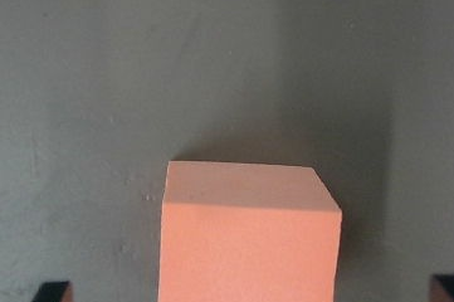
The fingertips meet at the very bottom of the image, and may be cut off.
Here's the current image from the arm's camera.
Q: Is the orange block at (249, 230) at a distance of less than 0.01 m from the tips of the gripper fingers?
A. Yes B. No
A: B
